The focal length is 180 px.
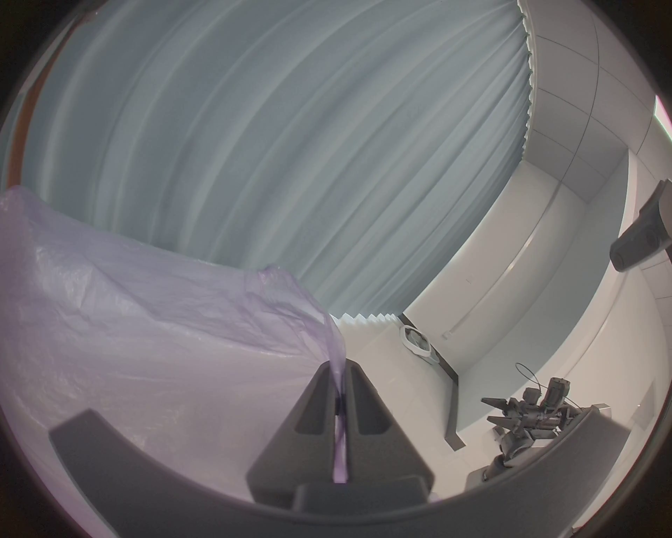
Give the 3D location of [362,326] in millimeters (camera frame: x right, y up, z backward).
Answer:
(208, -452, -1394)

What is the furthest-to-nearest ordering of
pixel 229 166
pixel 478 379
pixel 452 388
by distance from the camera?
pixel 452 388, pixel 478 379, pixel 229 166

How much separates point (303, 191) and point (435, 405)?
1.63m

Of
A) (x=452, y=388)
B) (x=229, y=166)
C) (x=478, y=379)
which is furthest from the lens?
(x=452, y=388)

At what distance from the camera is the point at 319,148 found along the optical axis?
419 mm

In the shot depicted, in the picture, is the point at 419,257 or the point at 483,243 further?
the point at 483,243

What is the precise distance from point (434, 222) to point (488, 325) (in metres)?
1.48

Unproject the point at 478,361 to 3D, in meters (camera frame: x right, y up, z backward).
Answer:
(1.576, -1.021, -1.544)

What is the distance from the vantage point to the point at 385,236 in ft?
2.85

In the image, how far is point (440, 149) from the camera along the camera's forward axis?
2.077ft

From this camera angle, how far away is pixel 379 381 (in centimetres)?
98.0

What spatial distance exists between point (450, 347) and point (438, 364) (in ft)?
0.80

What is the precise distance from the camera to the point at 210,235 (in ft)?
1.50

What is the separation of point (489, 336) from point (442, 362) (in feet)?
1.98

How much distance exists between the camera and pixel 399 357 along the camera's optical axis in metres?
1.36

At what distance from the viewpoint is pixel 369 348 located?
3.976 feet

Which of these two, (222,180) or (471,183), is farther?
(471,183)

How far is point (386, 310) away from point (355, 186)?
4.621 feet

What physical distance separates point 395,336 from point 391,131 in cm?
164.6

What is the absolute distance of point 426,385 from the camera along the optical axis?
1249 millimetres

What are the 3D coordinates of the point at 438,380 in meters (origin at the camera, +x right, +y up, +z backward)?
(0.997, -1.074, -1.441)

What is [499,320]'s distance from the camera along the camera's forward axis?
1.51 meters

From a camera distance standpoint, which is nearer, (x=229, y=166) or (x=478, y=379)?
(x=229, y=166)
